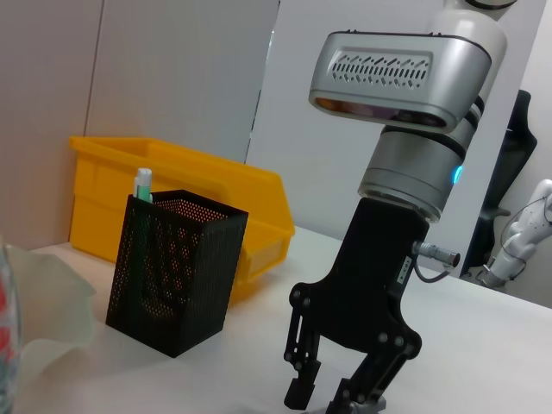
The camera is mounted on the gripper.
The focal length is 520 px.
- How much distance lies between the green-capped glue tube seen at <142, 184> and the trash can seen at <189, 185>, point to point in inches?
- The vector from the green-capped glue tube seen at <142, 184> to the trash can seen at <189, 185> has a length of 3.4 inches.
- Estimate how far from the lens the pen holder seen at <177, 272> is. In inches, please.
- From the lens, the pen holder seen at <177, 272> is about 15.5 inches away.
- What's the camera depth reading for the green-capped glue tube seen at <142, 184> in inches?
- The photo places the green-capped glue tube seen at <142, 184> at a depth of 16.3 inches.
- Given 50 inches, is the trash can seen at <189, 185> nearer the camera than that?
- Yes
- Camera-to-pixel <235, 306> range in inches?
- The camera sees pixel <235, 306> at a depth of 20.4 inches.
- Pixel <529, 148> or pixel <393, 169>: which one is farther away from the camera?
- Of pixel <529, 148> and pixel <393, 169>, the more distant from the viewpoint is pixel <529, 148>.
